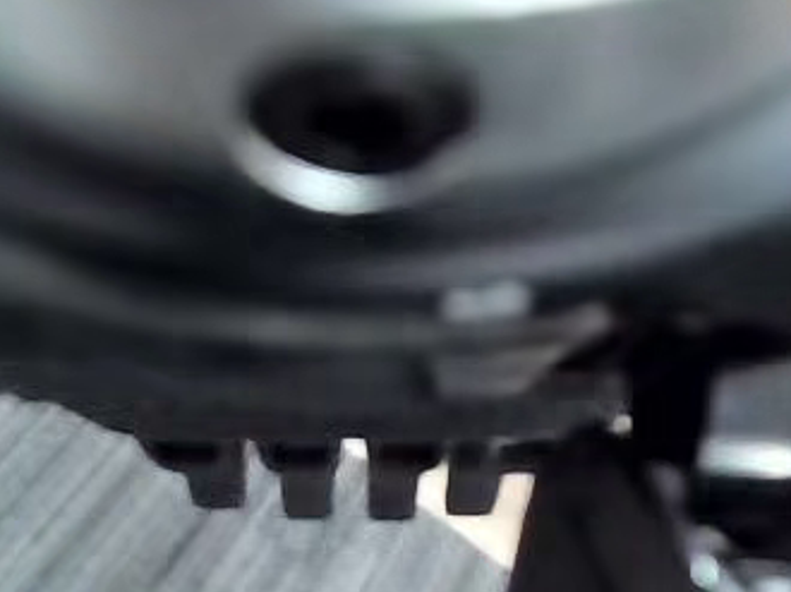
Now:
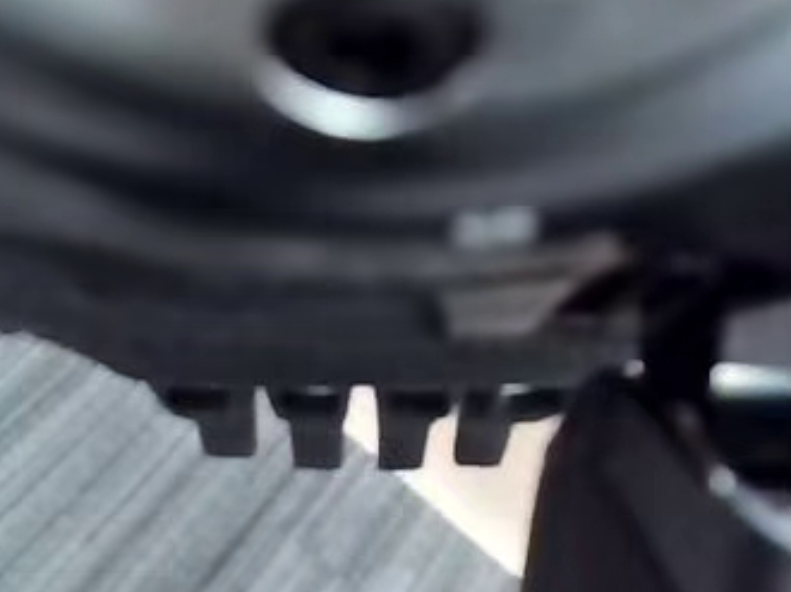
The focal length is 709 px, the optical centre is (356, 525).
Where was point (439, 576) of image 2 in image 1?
[404, 556]
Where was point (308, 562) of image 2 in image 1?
[269, 546]
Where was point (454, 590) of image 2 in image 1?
[419, 570]
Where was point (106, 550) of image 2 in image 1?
[56, 547]
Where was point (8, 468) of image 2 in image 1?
out of view
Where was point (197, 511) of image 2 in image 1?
[150, 502]
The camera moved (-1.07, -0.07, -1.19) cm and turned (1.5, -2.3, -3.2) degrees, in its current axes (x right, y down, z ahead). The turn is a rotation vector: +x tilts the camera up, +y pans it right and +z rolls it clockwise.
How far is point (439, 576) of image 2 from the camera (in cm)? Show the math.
Same point in image 1: (404, 556)
Lens distortion: small
Without the rotation = (404, 556) rotated by (-1.5, 2.3, 3.2) degrees = (430, 578)
Disparity in x = 430 - 439 = -9 px, too small to triangulate
Estimated depth ≈ 72.6 cm
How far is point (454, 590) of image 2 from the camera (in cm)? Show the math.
Same point in image 1: (419, 570)
Lens distortion: small
Without the rotation = (419, 570) rotated by (-1.5, 2.3, 3.2) degrees = (445, 593)
Disparity in x = 445 - 454 = -9 px, too small to triangulate
Estimated depth ≈ 72.8 cm
